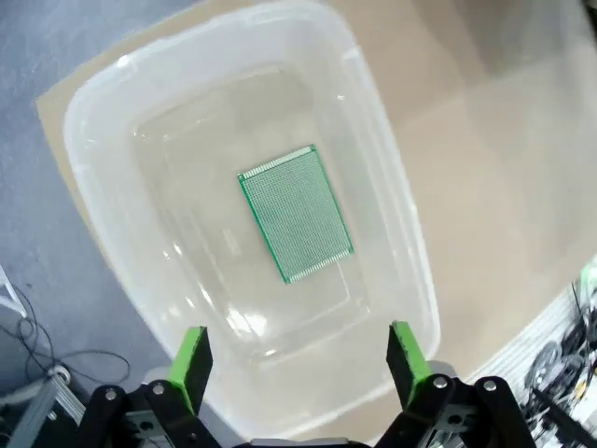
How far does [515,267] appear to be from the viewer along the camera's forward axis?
426 millimetres

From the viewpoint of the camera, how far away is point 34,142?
0.93 m

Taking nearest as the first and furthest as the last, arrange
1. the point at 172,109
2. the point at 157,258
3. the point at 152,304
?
the point at 152,304 → the point at 172,109 → the point at 157,258

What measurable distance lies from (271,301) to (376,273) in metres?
0.12

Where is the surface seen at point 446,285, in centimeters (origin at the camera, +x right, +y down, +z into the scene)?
(18.7, 7.1, 39.6)

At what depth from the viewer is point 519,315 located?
0.46m

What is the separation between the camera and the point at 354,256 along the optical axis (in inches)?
13.85

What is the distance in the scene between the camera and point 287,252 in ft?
1.10

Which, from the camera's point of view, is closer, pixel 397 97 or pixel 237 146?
pixel 237 146

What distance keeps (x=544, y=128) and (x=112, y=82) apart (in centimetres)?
52.7

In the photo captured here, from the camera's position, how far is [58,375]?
42.81 inches

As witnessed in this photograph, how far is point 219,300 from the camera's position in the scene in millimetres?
332

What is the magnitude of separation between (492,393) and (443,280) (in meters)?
0.33

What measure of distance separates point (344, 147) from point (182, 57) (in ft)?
0.58

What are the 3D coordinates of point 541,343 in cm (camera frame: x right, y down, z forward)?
(65.9, 31.2, 70.8)

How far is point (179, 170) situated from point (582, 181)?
625 mm

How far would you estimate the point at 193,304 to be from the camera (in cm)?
32.6

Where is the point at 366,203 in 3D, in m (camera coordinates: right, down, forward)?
(0.068, -0.026, 0.334)

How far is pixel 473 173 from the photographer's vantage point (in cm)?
36.9

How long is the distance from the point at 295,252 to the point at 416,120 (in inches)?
7.52

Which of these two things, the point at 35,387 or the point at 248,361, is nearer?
the point at 248,361

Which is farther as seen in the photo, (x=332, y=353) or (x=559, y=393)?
(x=559, y=393)

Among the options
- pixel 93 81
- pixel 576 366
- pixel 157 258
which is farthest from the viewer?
pixel 576 366
